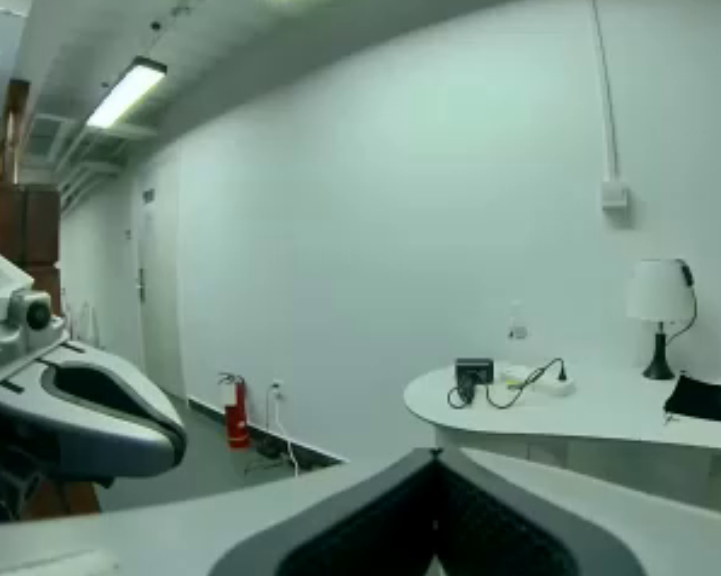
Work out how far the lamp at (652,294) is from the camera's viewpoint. Around 79.8cm.
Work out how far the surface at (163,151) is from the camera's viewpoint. Around 319.5cm.
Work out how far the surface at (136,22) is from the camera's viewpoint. Around 187.6cm.
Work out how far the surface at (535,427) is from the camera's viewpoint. Around 72.7cm.
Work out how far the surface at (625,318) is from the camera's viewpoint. Around 98.7cm.
